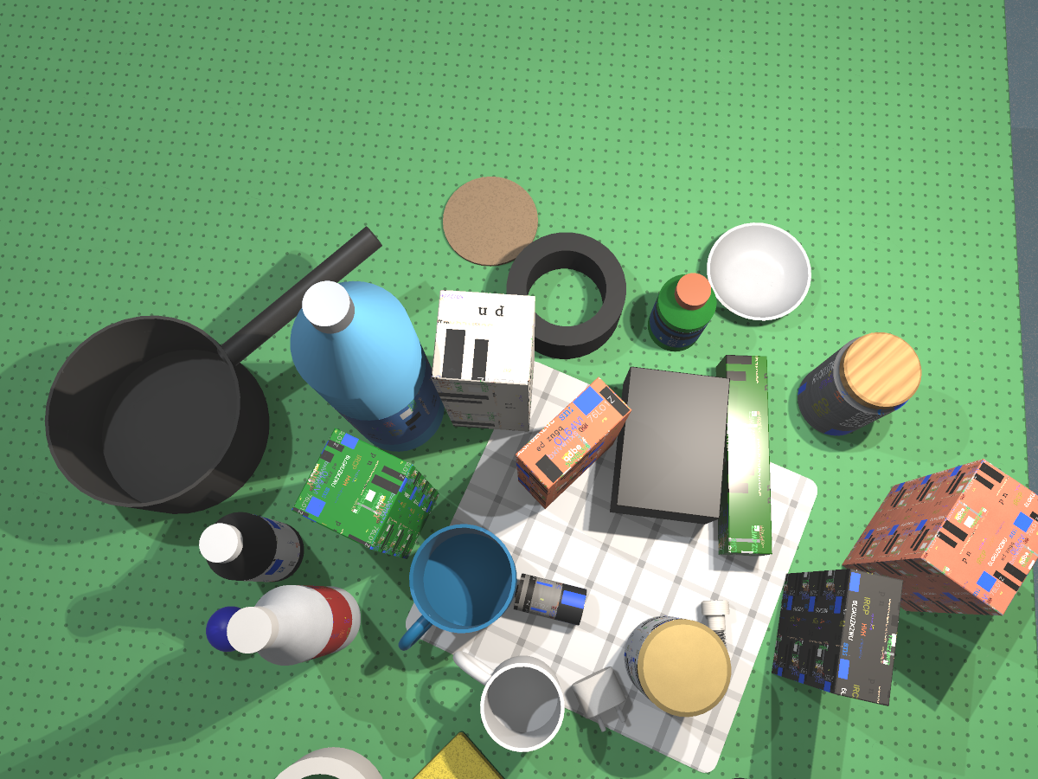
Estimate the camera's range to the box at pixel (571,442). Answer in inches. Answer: 26.3 in
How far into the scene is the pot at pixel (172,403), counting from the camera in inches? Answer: 33.3 in
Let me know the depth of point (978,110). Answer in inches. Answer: 35.8 in
